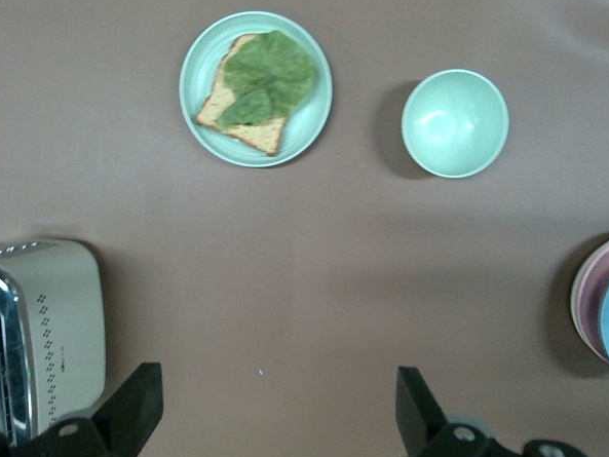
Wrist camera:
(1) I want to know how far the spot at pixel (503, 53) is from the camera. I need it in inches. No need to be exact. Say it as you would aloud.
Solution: twenty-two inches
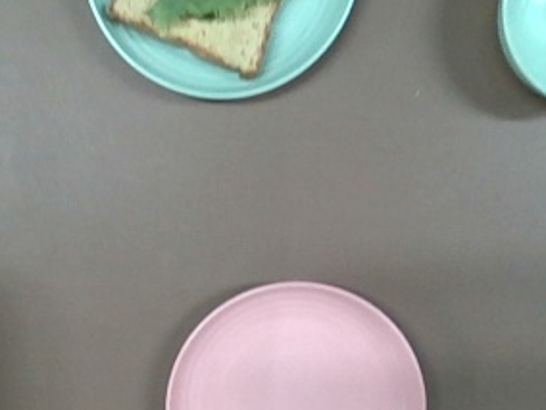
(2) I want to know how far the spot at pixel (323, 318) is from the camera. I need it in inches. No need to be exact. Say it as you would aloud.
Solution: twenty-three inches
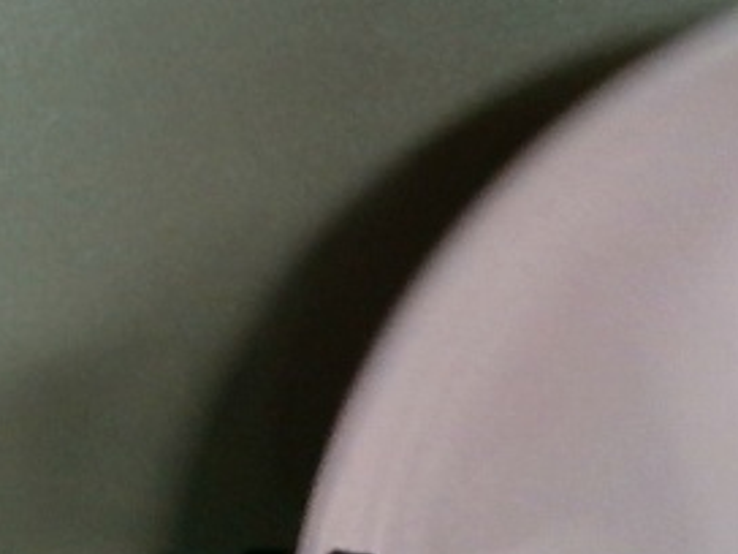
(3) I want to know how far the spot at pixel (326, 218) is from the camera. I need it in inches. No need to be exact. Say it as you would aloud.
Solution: six inches
